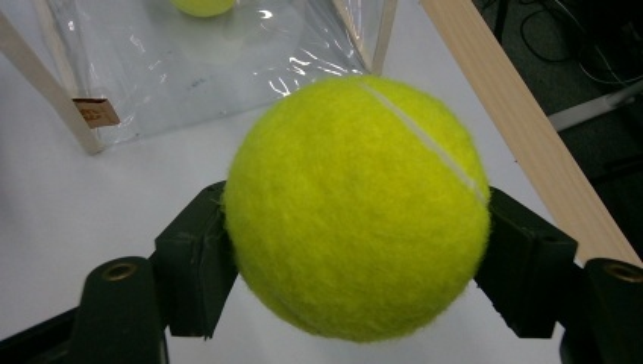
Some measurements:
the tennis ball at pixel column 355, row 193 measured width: 6 cm
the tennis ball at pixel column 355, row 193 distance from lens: 6 cm
